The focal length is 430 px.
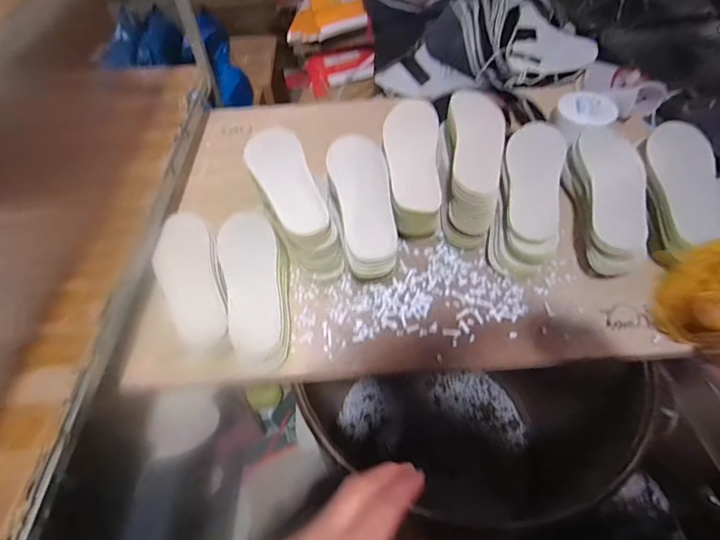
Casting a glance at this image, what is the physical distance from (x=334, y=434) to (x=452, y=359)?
0.66 meters

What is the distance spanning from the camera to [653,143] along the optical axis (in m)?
0.76

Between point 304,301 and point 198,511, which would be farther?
point 198,511

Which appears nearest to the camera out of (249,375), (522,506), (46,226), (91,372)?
(91,372)

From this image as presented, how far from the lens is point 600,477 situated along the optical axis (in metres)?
0.91

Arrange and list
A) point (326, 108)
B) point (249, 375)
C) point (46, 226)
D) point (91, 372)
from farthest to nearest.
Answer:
1. point (326, 108)
2. point (46, 226)
3. point (249, 375)
4. point (91, 372)

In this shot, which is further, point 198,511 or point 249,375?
point 198,511

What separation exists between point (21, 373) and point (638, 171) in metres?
0.84

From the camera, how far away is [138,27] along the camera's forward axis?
1326 mm

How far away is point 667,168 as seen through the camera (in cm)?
74.6

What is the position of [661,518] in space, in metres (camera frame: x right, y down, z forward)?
(0.386, 0.318, 0.540)

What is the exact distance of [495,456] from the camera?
3.454 ft

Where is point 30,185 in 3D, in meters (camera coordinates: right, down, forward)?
(-0.544, -0.140, 0.710)

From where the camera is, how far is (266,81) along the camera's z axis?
131.3 centimetres

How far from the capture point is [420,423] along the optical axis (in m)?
1.11

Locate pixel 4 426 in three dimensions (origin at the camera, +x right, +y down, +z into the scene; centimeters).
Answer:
(-37.0, 16.3, 44.9)

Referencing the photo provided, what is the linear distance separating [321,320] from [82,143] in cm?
54.2

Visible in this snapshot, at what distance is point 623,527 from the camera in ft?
1.79

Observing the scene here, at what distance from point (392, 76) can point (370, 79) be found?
0.177 feet

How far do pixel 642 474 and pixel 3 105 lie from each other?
110.0 centimetres

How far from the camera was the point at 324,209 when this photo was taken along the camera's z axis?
59.2 centimetres

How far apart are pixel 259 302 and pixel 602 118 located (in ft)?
2.29

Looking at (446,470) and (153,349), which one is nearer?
(153,349)
